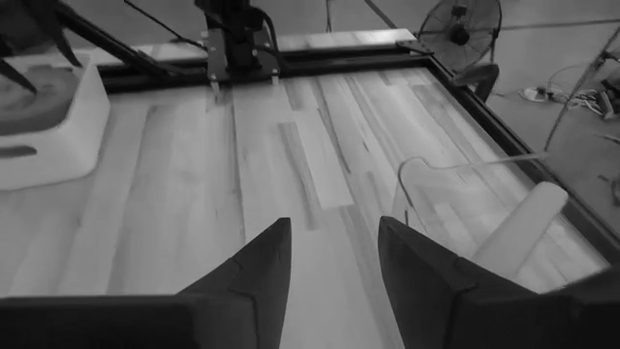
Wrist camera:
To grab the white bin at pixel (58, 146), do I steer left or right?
left

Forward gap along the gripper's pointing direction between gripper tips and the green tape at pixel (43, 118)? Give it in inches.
11.1

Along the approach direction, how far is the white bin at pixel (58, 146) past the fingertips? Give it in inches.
10.0

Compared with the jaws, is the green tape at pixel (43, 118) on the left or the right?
left

